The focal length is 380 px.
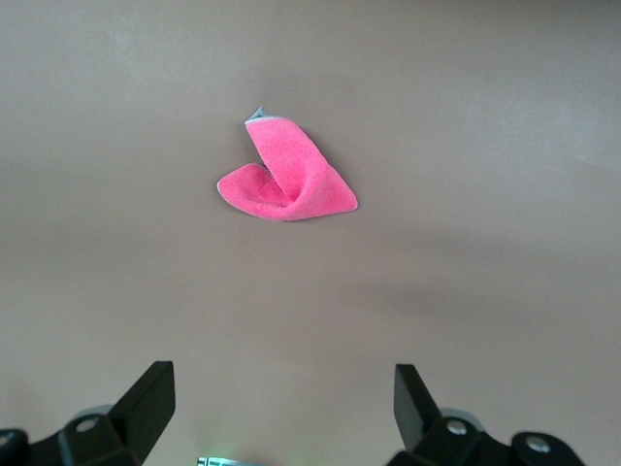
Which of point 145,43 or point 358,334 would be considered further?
point 358,334

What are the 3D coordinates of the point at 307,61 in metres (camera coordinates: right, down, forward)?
(-0.008, -0.235, 0.508)

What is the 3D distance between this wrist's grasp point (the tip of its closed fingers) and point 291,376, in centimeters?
49.3

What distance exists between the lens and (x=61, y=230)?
561mm

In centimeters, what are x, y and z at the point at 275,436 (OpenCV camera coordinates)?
(-6.6, 35.1, 65.0)

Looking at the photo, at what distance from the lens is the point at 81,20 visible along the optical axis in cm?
49.1

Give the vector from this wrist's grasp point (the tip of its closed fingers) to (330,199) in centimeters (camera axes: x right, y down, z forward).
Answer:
(3.5, -10.9, 36.4)

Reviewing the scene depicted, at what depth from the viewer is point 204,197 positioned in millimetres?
553

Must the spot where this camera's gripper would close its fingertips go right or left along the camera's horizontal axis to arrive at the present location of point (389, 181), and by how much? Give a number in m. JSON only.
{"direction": "right", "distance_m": 0.123}

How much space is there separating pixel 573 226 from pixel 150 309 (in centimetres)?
67.1

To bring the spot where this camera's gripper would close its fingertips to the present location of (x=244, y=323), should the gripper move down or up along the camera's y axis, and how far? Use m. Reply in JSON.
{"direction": "down", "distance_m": 0.083}

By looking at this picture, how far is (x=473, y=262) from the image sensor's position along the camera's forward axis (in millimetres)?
582

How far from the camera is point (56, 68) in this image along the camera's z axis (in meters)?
0.505

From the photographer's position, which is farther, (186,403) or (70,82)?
(186,403)

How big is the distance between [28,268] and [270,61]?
0.483 metres

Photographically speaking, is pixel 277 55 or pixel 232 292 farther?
pixel 232 292

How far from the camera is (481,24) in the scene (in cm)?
49.8

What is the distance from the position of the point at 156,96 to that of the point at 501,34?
0.477 meters

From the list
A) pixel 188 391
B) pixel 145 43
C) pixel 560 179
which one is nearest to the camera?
pixel 145 43

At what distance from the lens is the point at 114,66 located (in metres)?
0.506

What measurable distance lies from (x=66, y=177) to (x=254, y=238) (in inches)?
11.28

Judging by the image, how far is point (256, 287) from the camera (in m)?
0.588

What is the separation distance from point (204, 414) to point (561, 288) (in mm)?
625

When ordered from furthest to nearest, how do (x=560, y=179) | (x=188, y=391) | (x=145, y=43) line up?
(x=188, y=391), (x=560, y=179), (x=145, y=43)

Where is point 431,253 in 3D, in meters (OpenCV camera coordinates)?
(0.182, 0.030, 0.577)

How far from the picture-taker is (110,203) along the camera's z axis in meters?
0.553

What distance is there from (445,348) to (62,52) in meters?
0.713
